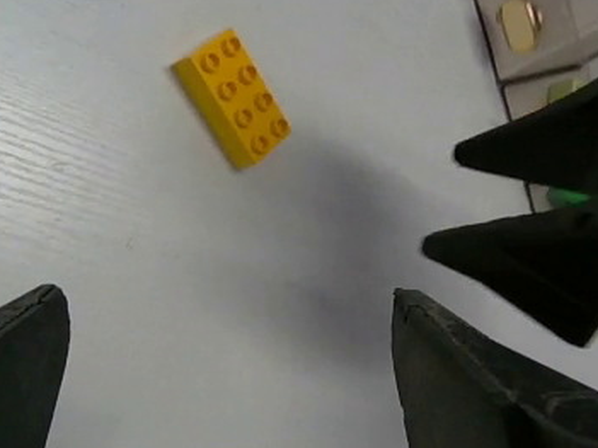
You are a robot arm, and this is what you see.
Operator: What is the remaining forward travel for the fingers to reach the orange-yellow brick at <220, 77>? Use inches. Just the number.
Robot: 7.3
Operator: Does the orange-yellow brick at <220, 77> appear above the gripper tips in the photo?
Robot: yes
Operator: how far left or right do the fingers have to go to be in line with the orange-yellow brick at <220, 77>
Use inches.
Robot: left 0.4
